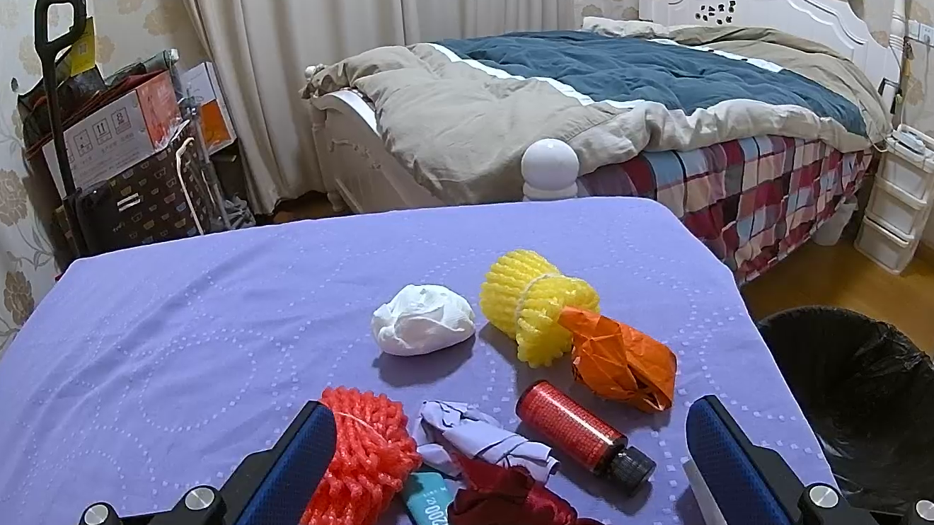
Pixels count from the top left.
Question: If I drag the red bottle at (582, 433) straight away from the trolley, which way does it move in the image, left or right?
A. left
B. right
Answer: B.

Question: Rejecting the object shown higher in the frame, which of the white paper wad or the trolley would be chosen?
A. the white paper wad
B. the trolley
Answer: A.

Question: To look directly at the orange bag at (621, 366), should a person facing the camera head-on turn right or left?
A. left
B. right
Answer: A.

Question: If the camera image were flipped horizontally, on which side of the red bottle at (582, 433) would the trolley appear, right or left?
A. left
B. right
Answer: B.

Question: Is the orange bag at (621, 366) more or less of a hazard to an arm working on the left side of the view than to one on the right?
A. less
B. more
Answer: A.

Question: If the white paper wad gets picked up only if it is not closer to the camera than the trolley, does the white paper wad get picked up?
A. yes
B. no
Answer: B.

